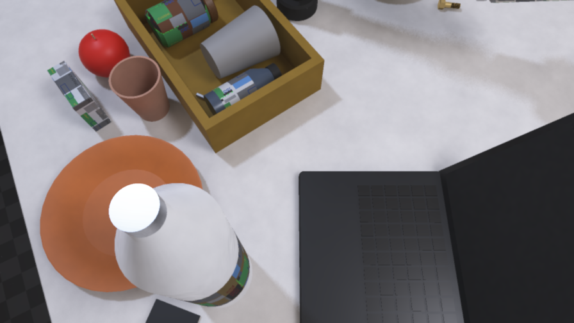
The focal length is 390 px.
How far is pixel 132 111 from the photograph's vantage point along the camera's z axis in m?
0.618

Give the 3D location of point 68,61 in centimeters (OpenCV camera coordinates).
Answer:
(-37.1, -17.0, 65.7)

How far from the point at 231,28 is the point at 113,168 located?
0.273 metres

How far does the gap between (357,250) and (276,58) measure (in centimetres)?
34.2

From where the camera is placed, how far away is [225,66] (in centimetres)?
58.3

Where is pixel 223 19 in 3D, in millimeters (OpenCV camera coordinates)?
(-112, -252, 687)

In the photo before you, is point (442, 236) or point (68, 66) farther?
point (68, 66)

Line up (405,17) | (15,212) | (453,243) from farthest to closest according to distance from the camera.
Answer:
(15,212) → (405,17) → (453,243)

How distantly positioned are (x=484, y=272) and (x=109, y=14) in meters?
0.724

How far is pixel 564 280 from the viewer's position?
15.30 inches

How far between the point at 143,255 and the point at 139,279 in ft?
0.107

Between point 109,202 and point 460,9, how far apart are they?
672 mm

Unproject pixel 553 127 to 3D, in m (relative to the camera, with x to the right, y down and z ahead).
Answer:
(0.293, -0.038, 0.426)

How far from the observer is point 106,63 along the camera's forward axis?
1.948ft

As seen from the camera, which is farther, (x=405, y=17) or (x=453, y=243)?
(x=405, y=17)

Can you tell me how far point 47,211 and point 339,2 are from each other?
0.581 meters

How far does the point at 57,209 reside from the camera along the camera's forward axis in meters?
0.538

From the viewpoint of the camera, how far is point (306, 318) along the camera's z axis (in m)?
0.485

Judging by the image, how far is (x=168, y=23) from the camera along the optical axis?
2.007ft

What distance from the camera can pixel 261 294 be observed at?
508 millimetres

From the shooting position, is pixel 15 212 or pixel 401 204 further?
pixel 15 212

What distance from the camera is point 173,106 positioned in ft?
2.039

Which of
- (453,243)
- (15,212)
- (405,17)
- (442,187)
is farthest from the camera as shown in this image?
(15,212)
